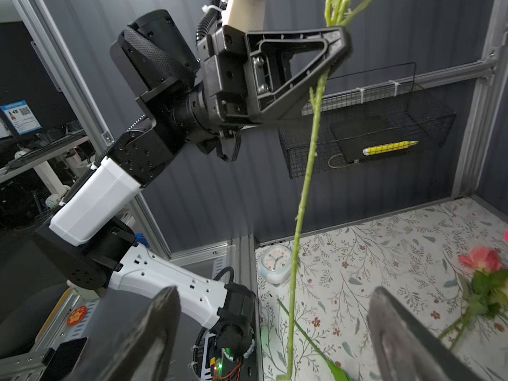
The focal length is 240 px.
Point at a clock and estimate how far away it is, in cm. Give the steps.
Pixel: (276, 258)
Edge pixels: (272, 283), (276, 244)
Size in pixels = √((276 − 272)² + (283 − 244)²) = 39 px
Real size ≈ 10.3 cm
Distance = focal length × real size / size in pixels = 240 × 10.3 / 39 = 63.4 cm
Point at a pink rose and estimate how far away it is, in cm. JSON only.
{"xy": [483, 259], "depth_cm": 52.6}
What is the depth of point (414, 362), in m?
0.071
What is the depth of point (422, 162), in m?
0.750
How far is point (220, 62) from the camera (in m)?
0.180
